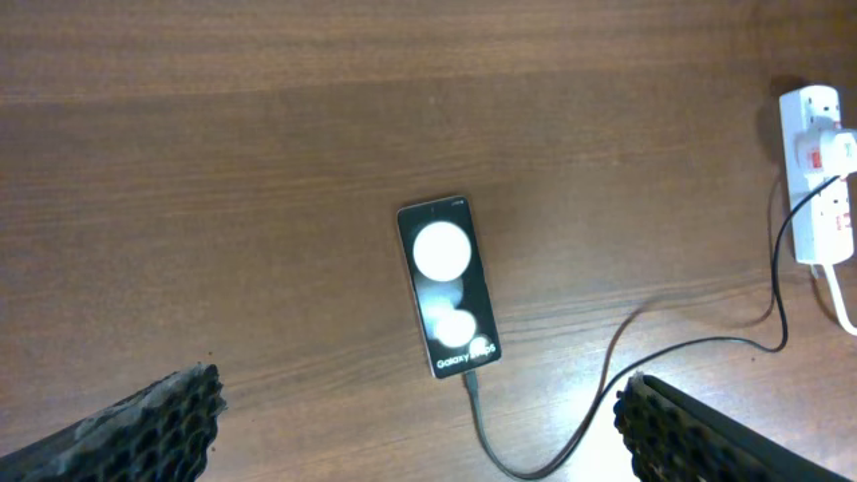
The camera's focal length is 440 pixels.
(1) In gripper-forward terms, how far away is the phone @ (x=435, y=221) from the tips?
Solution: The approach depth from the fingertips to the phone is about 30.5 centimeters.
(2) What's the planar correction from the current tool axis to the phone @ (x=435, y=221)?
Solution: The sideways and vertical offset from the gripper's axis to the phone @ (x=435, y=221) is 0.6 centimeters to the right and 9.1 centimeters down.
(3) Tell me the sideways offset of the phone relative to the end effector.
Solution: Taken left-right from the claw, the phone is located 0.6 centimeters to the right.
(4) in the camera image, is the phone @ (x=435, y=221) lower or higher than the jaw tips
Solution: The phone @ (x=435, y=221) is higher in the camera image.
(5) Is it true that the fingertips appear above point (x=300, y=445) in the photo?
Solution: Yes.
